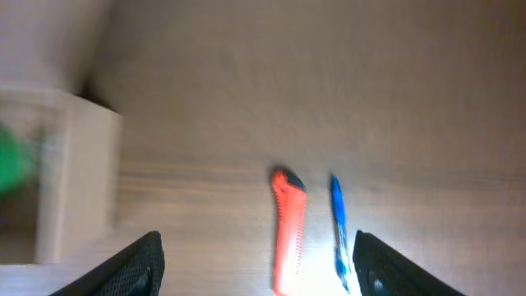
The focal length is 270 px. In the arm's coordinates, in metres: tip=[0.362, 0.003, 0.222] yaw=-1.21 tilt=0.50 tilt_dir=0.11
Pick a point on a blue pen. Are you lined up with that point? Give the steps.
Blue pen: at (339, 208)
Spot straight below the gripper: (236, 186)
Gap right in the picture ~ 0.125 m
Gap up in the picture ~ -0.027 m
Picture right, in the arm's axes = (cos(yaw), sin(yaw)) = (cos(-1.21), sin(-1.21)) = (0.353, -0.936)
Picture up, in the arm's axes = (-sin(yaw), cos(yaw)) = (0.936, 0.353)
Move = gap right * picture right + gap up * picture up = 0.125 * (0.353, -0.936) + (-0.027) * (0.936, 0.353) = (0.019, -0.127) m
Goal = tip + move = (0.362, 0.003) + (0.019, -0.127) = (0.381, -0.124) m
Length of the move = sqrt(0.019**2 + (-0.127)**2) = 0.128 m
Lined up (within 0.02 m)? 0.128 >= 0.02, so no
